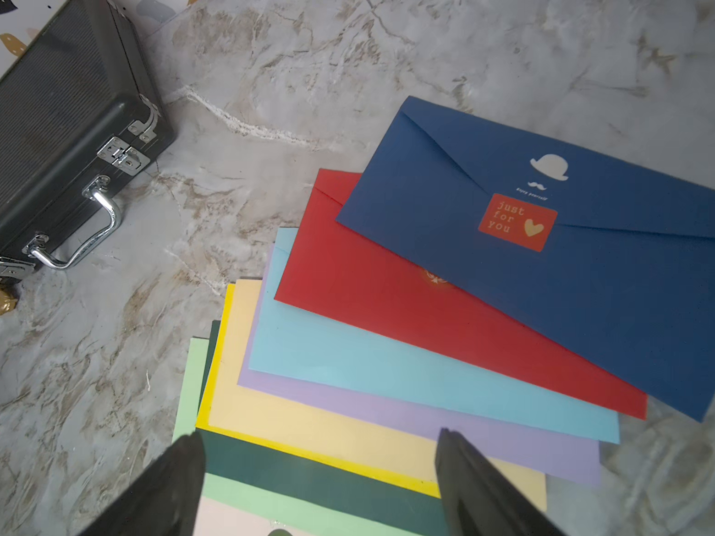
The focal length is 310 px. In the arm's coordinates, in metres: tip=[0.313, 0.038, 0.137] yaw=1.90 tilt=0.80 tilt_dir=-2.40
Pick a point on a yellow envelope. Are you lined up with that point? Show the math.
Yellow envelope: at (374, 451)
Spot straight below the gripper: (392, 400)
Error right in the picture ≈ -0.014 m
Error up in the picture ≈ -0.030 m
Picture right, in the arm's axes = (cos(yaw), sin(yaw)) = (cos(1.90), sin(1.90)) = (-0.323, 0.946)
Picture up, in the arm's axes = (-sin(yaw), cos(yaw)) = (-0.946, -0.323)
Move = error right × picture right + error up × picture up = -0.014 × (-0.323, 0.946) + (-0.030) × (-0.946, -0.323) = (0.033, -0.004) m
Goal = tip + move = (0.313, 0.038) + (0.033, -0.004) = (0.346, 0.034) m
Distance to move = √(0.033² + (-0.004)²) = 0.033 m
Lined up (within 0.02 m)? 0.033 ≥ 0.02, so no
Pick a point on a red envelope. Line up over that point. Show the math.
Red envelope: at (346, 279)
Spot straight below the gripper: (392, 400)
Error right in the picture ≈ -0.029 m
Error up in the picture ≈ 0.079 m
Picture right, in the arm's axes = (cos(yaw), sin(yaw)) = (cos(1.90), sin(1.90)) = (-0.323, 0.946)
Picture up, in the arm's axes = (-sin(yaw), cos(yaw)) = (-0.946, -0.323)
Move = error right × picture right + error up × picture up = -0.029 × (-0.323, 0.946) + 0.079 × (-0.946, -0.323) = (-0.065, -0.053) m
Goal = tip + move = (0.313, 0.038) + (-0.065, -0.053) = (0.248, -0.015) m
Distance to move = √((-0.065)² + (-0.053)²) = 0.084 m
Lined up already (within 0.02 m)? 0.084 ≥ 0.02, so no
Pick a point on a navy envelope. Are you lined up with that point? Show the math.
Navy envelope: at (643, 285)
Spot straight below the gripper: (392, 400)
Error right in the picture ≈ 0.140 m
Error up in the picture ≈ 0.063 m
Picture right, in the arm's axes = (cos(yaw), sin(yaw)) = (cos(1.90), sin(1.90)) = (-0.323, 0.946)
Picture up, in the arm's axes = (-sin(yaw), cos(yaw)) = (-0.946, -0.323)
Move = error right × picture right + error up × picture up = 0.140 × (-0.323, 0.946) + 0.063 × (-0.946, -0.323) = (-0.105, 0.112) m
Goal = tip + move = (0.313, 0.038) + (-0.105, 0.112) = (0.208, 0.150) m
Distance to move = √((-0.105)² + 0.112²) = 0.154 m
Lined up (within 0.02 m)? 0.154 ≥ 0.02, so no
